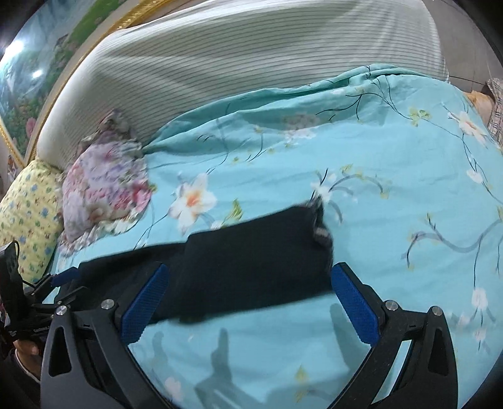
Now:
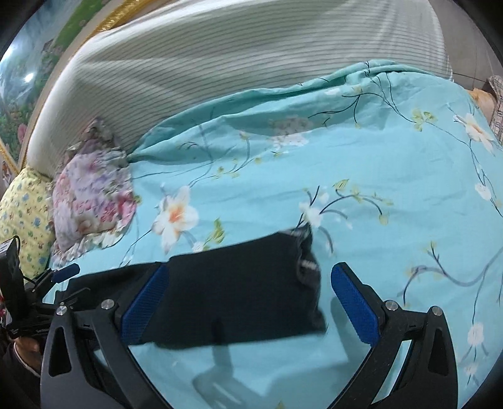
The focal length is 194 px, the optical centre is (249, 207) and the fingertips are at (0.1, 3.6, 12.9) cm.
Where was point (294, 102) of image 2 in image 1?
[303, 100]
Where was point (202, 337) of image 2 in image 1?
[218, 308]
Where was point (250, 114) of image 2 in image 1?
[264, 110]
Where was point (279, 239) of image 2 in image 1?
[294, 211]
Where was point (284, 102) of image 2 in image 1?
[295, 100]
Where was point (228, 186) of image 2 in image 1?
[243, 172]
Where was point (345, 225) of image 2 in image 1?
[352, 199]
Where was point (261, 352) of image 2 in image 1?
[275, 317]
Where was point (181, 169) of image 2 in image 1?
[198, 160]
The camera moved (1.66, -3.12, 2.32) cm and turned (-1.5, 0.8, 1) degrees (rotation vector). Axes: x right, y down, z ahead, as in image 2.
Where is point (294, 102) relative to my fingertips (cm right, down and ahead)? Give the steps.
Match in image 1: (303, 100)
Lens distortion: too large to triangulate
Depth ≈ 26.4 cm
Right of the camera ≈ 6.9 cm
Down from the camera ≈ -16.4 cm
Offset = (right, down, depth) - fingertips = (6.9, -16.4, 26.4) - (0.1, 3.6, 12.9) = (6.8, -20.0, 13.5) cm
Between the fingers? no
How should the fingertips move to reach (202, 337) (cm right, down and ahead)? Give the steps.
Match in image 1: (218, 308)
Lens distortion: too large to triangulate
Depth ≈ 15.4 cm
Right of the camera ≈ -4.6 cm
Down from the camera ≈ 12.5 cm
Offset = (right, down, depth) - fingertips = (-4.6, 12.5, 15.4) - (0.1, 3.6, 12.9) = (-4.7, 8.9, 2.5) cm
Between the fingers? no
